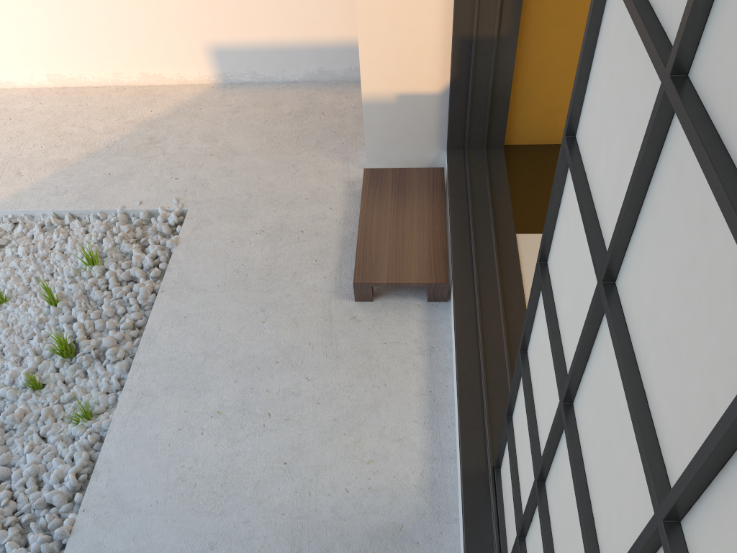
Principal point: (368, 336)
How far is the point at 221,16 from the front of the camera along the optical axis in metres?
3.23

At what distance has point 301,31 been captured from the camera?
129 inches

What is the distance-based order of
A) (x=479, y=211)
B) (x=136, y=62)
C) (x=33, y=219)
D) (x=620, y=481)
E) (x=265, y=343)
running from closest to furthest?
(x=620, y=481) < (x=265, y=343) < (x=479, y=211) < (x=33, y=219) < (x=136, y=62)

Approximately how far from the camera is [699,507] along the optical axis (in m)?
0.53

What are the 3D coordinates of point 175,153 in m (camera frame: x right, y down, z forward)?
(-0.95, -0.90, 3.11)

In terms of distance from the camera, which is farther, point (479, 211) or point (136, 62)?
point (136, 62)

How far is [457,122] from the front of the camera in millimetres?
2676

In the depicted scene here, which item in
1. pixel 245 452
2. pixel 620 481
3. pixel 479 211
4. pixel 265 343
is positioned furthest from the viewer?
pixel 479 211

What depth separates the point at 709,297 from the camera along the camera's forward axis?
52cm

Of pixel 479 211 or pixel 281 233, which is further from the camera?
pixel 281 233

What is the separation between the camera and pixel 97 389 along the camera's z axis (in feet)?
7.42

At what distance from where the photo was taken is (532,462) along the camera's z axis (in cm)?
129

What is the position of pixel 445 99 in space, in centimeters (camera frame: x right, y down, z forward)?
(32, -99, 264)

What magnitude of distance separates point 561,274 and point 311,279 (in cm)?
156

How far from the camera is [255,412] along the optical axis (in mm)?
2116

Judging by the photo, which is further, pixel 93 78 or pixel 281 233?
pixel 93 78

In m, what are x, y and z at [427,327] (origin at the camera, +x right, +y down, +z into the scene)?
(0.22, -0.03, 2.31)

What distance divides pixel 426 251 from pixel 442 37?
2.71ft

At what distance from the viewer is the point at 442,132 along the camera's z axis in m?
2.76

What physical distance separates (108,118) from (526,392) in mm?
2948

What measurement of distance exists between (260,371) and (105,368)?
598 mm

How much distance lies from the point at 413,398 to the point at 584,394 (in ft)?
4.06

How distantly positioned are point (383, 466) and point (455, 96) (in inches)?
60.7
